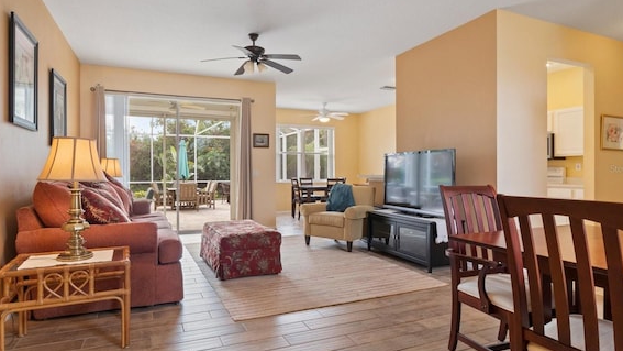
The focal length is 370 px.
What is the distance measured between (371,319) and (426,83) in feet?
10.5

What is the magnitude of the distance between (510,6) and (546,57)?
0.85 meters

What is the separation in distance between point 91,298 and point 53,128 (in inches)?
104

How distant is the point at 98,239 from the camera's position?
2664mm

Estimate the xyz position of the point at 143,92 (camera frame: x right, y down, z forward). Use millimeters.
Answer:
(-2748, -1345, 5933)

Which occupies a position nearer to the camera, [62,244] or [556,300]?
[556,300]

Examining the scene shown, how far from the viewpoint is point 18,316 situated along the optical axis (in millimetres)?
2480

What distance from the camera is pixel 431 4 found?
3.68 metres

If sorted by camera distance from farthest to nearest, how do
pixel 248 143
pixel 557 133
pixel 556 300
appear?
pixel 248 143 > pixel 557 133 > pixel 556 300

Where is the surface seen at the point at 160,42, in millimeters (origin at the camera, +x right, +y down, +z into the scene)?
(-1931, -1703, 4650)

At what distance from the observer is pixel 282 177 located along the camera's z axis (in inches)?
393

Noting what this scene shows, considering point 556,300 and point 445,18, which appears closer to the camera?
point 556,300

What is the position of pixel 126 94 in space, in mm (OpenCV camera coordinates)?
(-2958, -1302, 5810)

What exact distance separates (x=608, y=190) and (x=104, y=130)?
6.96m

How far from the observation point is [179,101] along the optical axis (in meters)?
6.31

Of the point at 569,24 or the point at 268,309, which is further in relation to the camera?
the point at 569,24

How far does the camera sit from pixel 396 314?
2.89m

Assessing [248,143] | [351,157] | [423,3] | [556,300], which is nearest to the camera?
[556,300]

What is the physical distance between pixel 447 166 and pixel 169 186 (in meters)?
4.72

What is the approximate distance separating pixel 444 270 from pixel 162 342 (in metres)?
3.04

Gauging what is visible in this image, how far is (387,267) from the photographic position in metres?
4.23

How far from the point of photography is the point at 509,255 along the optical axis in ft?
4.83

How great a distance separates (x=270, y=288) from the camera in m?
3.44
